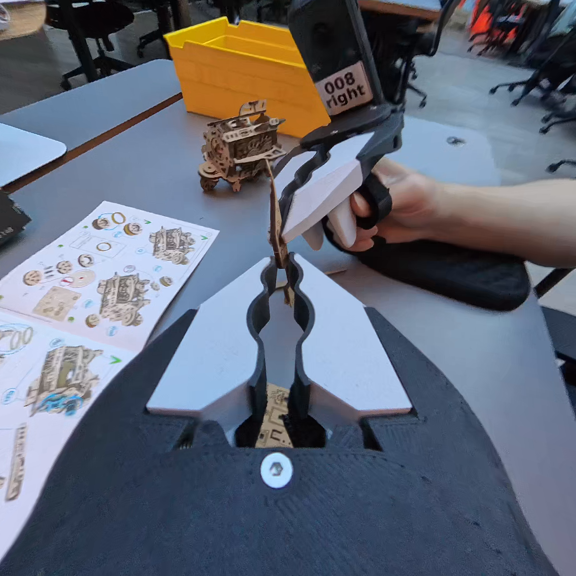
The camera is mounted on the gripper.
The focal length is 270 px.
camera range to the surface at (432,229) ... 26.3 centimetres.
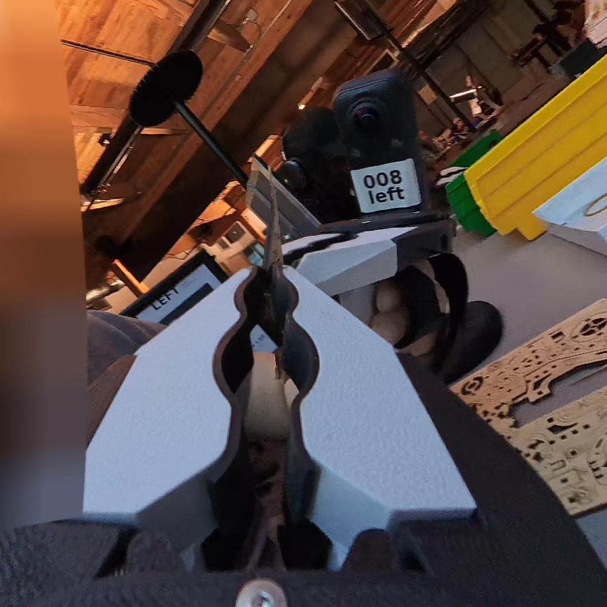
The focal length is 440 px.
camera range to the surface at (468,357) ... 38.5 centimetres.
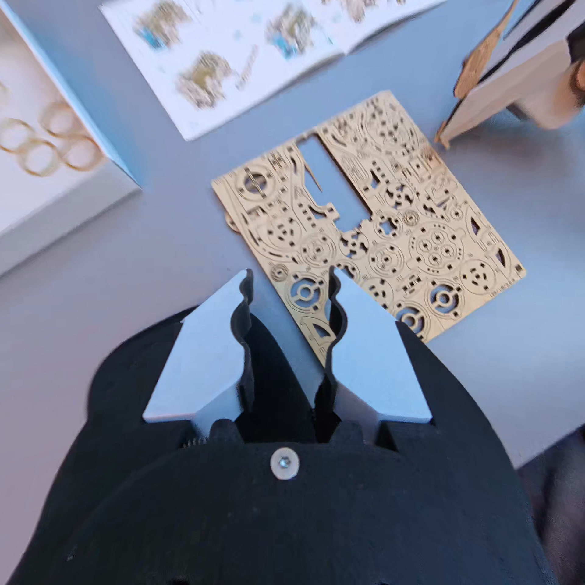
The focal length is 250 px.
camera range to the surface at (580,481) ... 19.1 centimetres.
